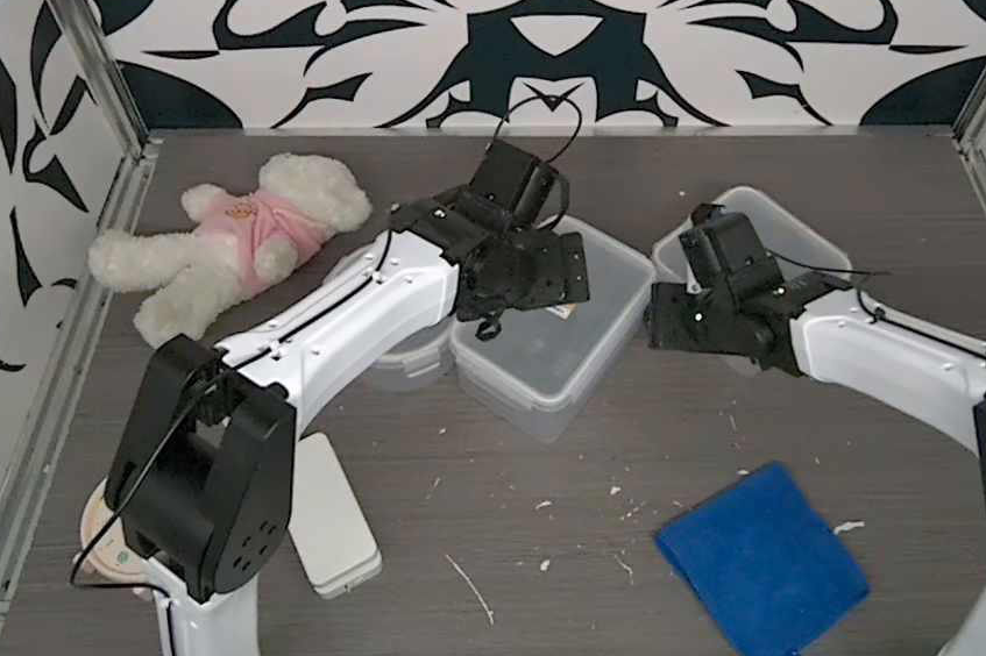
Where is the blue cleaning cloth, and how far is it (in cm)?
(768, 564), 85.1 cm
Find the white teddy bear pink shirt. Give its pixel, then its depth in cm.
(224, 244), 100.0 cm
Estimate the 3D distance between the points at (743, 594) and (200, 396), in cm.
56.2
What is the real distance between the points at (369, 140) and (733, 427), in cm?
62.5
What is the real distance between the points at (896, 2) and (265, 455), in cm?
98.4
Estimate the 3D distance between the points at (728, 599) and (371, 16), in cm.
77.7
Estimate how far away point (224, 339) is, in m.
0.52
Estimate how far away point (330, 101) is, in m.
1.22
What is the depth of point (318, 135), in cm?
122.7
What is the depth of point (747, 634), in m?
0.81
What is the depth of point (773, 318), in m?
0.68
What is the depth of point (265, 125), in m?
1.27
